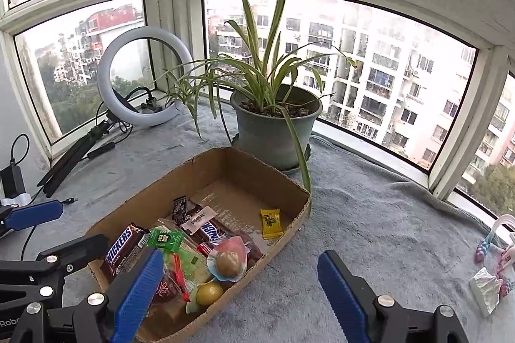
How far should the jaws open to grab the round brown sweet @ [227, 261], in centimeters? 2.5cm
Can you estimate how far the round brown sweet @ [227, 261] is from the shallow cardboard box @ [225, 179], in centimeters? 19.0cm
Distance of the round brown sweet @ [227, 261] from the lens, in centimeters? 22.1cm
